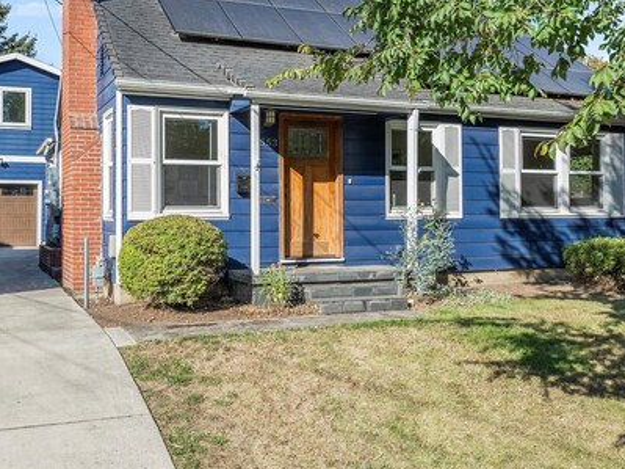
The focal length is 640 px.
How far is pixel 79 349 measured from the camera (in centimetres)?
596

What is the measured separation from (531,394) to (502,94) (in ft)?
7.84

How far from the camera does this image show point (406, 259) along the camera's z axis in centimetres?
925

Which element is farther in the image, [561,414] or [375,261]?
[375,261]

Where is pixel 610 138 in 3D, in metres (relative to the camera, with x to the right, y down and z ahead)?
(5.29, -1.71, 11.69)

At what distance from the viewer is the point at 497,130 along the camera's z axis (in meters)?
10.9

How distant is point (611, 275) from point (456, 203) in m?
2.68

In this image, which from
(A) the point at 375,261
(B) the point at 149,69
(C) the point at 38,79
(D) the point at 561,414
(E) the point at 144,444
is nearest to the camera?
(E) the point at 144,444

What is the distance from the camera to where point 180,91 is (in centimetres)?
842

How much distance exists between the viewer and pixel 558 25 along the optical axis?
14.4ft

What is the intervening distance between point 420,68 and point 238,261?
491 cm

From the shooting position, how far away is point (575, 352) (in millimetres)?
6385

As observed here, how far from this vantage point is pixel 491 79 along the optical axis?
476cm

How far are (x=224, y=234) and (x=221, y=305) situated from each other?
42.7 inches

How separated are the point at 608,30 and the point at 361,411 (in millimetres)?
3386

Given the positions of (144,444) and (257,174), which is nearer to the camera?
(144,444)

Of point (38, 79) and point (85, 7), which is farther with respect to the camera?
point (38, 79)

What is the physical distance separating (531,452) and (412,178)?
5.47 m

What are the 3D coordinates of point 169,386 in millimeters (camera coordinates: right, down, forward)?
(-1120, 1188, 5015)

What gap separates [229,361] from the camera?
5.62 m

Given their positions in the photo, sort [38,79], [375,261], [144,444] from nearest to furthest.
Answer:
1. [144,444]
2. [375,261]
3. [38,79]

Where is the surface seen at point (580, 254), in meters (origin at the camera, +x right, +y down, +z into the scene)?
(4.28, 0.32, 10.58)

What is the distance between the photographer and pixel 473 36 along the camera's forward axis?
192 inches
